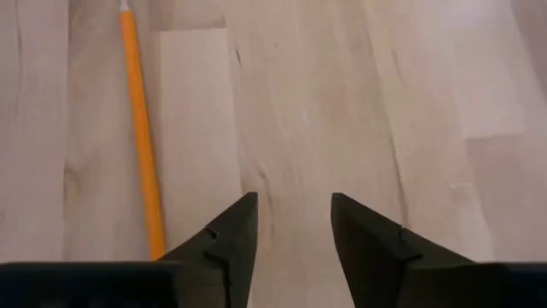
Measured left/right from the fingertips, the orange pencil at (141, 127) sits 8 cm left.
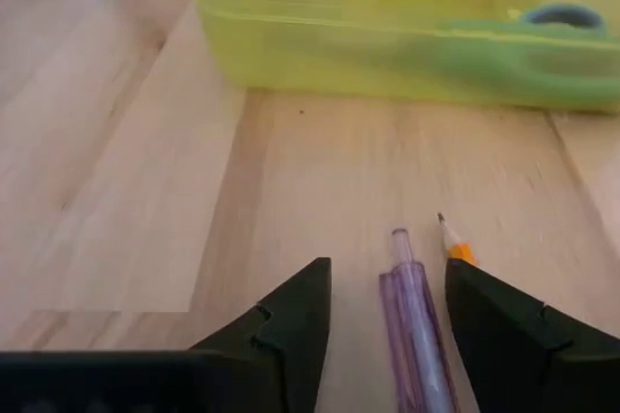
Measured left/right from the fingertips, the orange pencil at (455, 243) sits 2 cm right.
